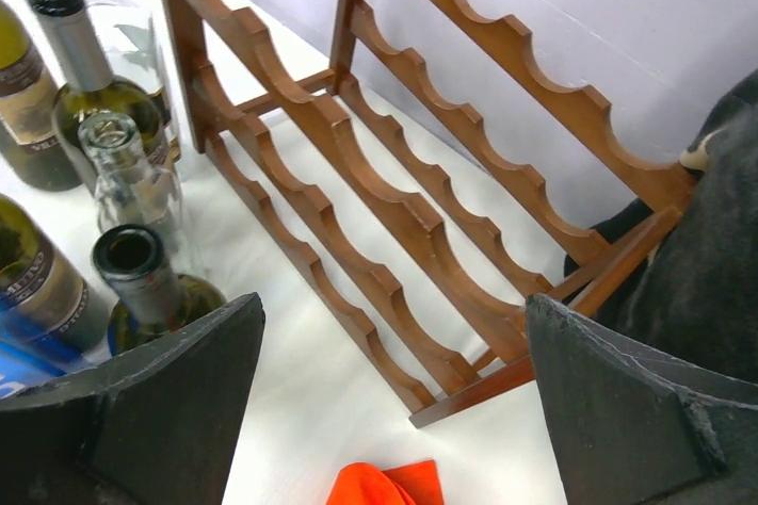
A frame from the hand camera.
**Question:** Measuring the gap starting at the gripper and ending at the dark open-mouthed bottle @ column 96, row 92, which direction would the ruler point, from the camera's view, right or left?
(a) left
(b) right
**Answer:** (a) left

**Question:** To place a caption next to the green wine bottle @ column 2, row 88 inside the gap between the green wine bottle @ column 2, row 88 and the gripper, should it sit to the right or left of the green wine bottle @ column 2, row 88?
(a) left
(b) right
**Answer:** (b) right

